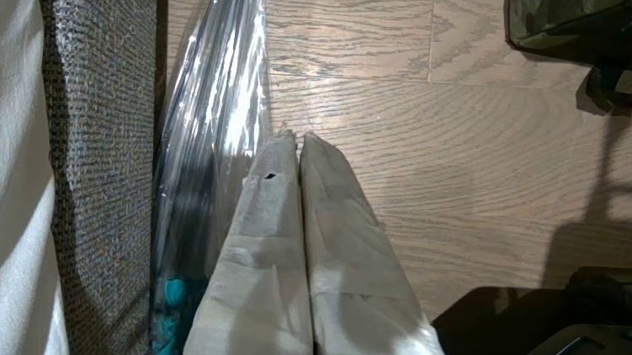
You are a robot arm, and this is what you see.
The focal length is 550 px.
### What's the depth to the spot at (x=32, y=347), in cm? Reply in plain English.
About 19.7 cm from the camera.

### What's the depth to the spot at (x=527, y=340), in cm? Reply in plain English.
About 60.6 cm from the camera.

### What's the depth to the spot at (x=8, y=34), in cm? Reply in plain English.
About 18.0 cm from the camera.

